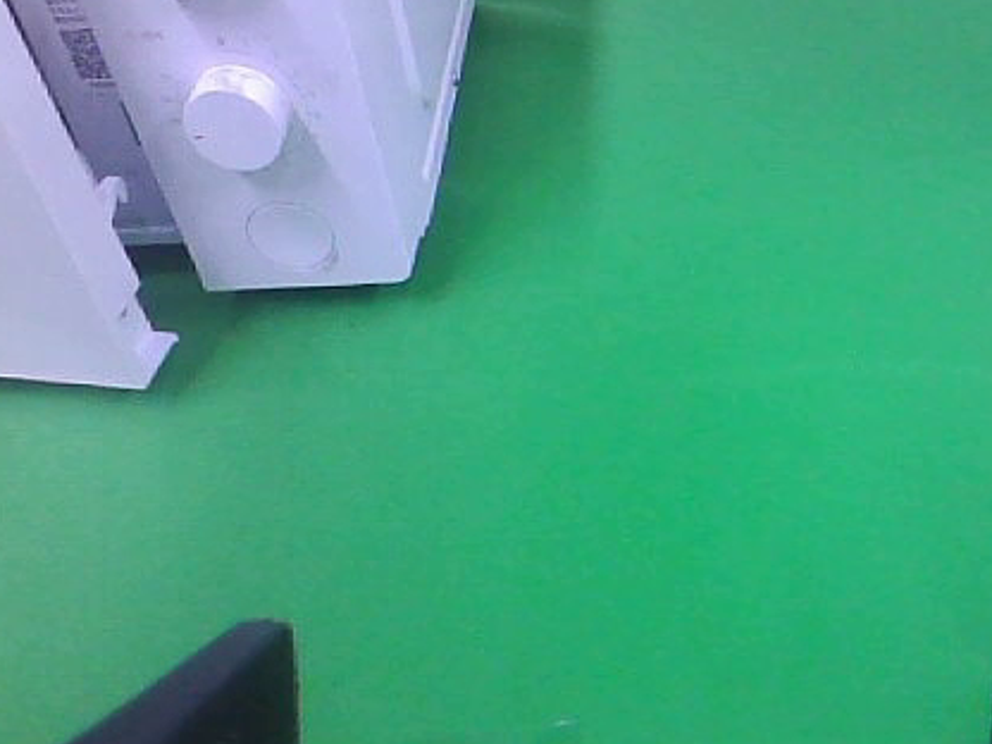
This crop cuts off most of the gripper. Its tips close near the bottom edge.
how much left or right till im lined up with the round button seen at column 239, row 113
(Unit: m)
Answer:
left 0.15
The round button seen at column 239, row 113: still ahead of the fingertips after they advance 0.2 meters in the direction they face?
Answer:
Yep
